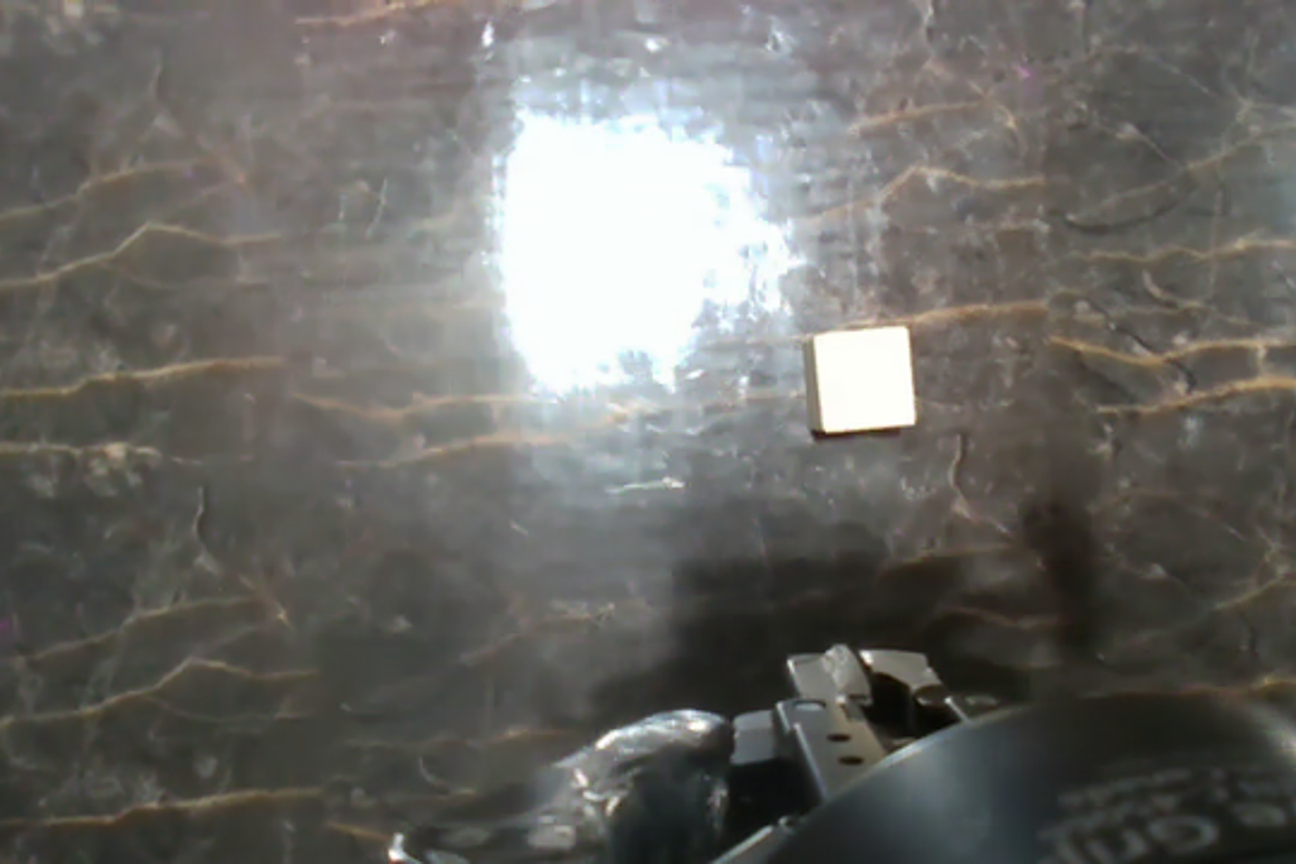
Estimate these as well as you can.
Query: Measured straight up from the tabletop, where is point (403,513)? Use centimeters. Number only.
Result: 0.0
